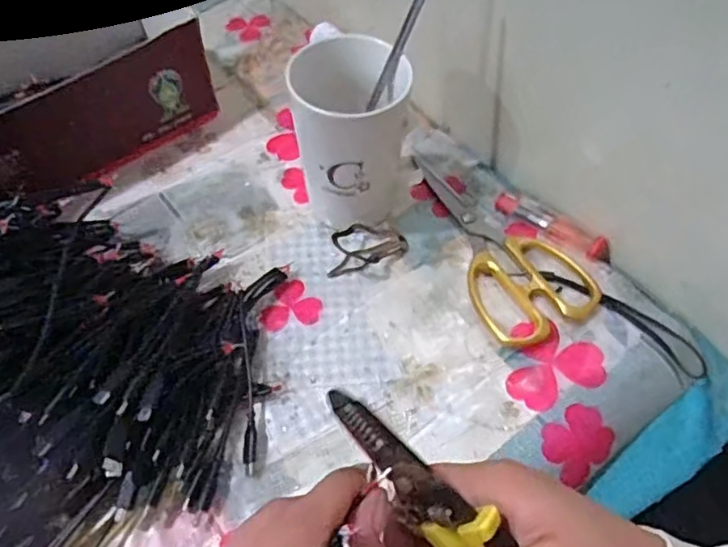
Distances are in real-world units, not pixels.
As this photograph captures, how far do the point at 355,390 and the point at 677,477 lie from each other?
212 millimetres

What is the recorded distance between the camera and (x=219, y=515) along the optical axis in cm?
35.7

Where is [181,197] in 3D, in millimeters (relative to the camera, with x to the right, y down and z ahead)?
(-143, -60, 488)

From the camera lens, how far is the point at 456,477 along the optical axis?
0.896 ft

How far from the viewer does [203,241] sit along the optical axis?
1.516 feet

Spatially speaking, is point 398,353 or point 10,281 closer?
point 10,281

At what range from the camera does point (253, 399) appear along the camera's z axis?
0.390m

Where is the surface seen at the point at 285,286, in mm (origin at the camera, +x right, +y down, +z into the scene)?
(-56, 9, 440)

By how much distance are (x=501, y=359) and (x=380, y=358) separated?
0.079 metres

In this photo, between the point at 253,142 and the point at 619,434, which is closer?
the point at 619,434

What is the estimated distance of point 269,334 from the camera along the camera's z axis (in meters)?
0.421

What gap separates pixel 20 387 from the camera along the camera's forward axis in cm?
33.0

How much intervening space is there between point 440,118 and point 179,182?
0.725 ft

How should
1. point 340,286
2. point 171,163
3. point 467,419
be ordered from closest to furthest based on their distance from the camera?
1. point 467,419
2. point 340,286
3. point 171,163

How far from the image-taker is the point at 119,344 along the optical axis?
0.366 metres

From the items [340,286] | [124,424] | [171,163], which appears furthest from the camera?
[171,163]

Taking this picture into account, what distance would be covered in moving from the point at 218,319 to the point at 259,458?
0.298 feet

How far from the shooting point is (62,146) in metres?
0.466

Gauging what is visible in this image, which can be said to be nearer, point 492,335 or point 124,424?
point 124,424

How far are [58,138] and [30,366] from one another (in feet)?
0.666

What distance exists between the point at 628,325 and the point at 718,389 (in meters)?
0.070

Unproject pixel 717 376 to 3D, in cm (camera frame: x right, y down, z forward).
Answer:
(23.4, 6.8, 41.2)

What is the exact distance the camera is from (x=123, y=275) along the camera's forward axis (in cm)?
39.8
